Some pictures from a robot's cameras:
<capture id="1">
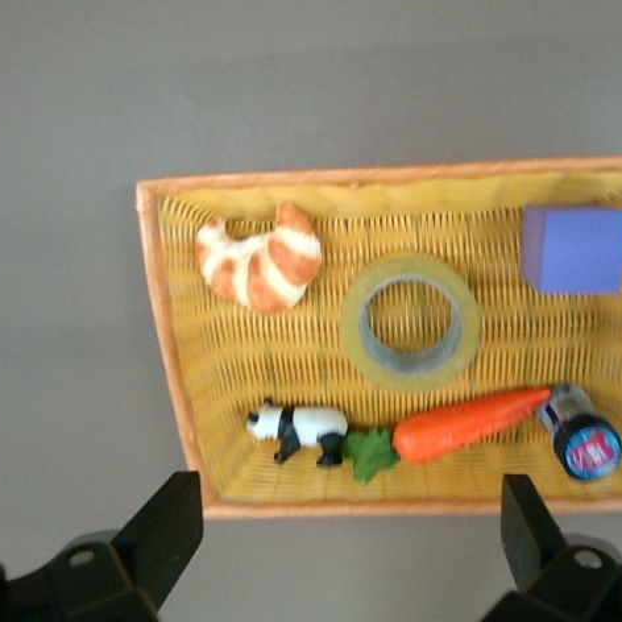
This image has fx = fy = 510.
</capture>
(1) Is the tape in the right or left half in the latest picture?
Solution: Right
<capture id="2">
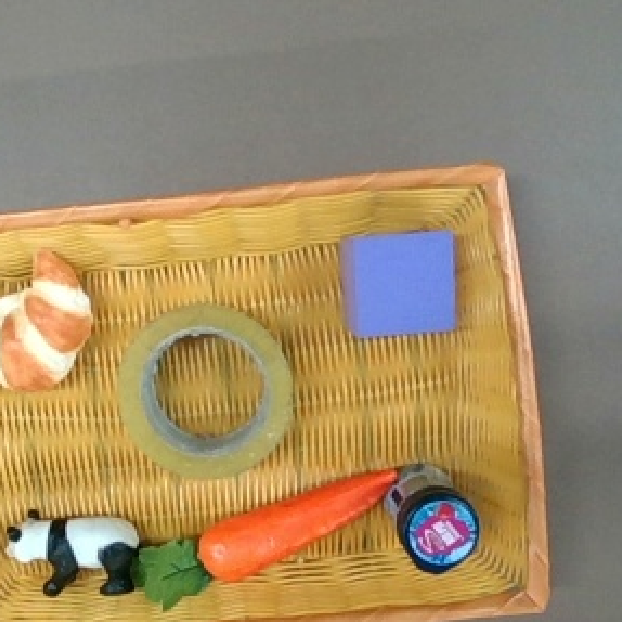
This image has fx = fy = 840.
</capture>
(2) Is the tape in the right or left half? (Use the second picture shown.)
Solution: Left
